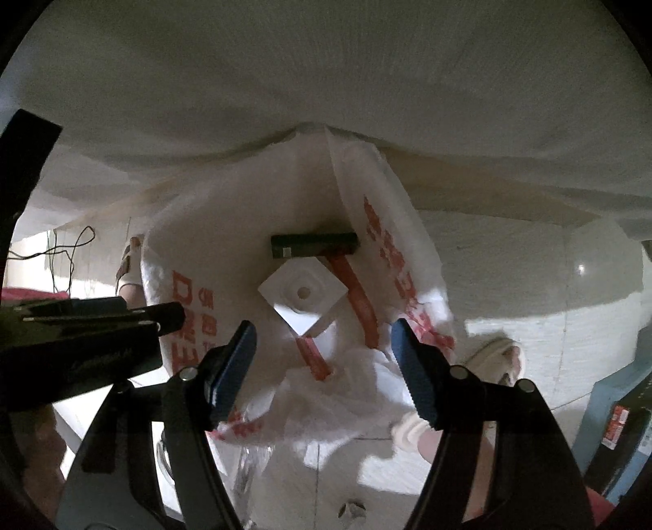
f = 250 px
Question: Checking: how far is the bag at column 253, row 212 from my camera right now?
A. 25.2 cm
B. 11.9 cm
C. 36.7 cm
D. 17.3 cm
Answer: A

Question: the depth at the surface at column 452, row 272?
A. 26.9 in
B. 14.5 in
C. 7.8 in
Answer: B

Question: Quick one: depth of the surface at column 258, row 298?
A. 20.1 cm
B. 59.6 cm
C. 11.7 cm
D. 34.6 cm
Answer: D

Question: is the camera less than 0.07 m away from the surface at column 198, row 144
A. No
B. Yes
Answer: A

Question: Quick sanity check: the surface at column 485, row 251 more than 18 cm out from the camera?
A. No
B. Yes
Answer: B

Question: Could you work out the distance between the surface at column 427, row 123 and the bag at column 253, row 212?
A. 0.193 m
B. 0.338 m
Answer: A

